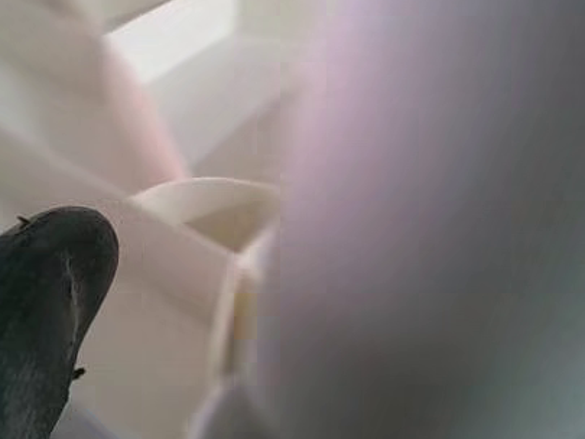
* **depth of the point at (496, 228):** 6.9 cm.
* **the point at (444, 406) z distance from camera:** 7.9 cm.
* **the point at (577, 371) depth (from camera):** 7.3 cm.
* **depth reading for the point at (500, 80):** 6.6 cm.
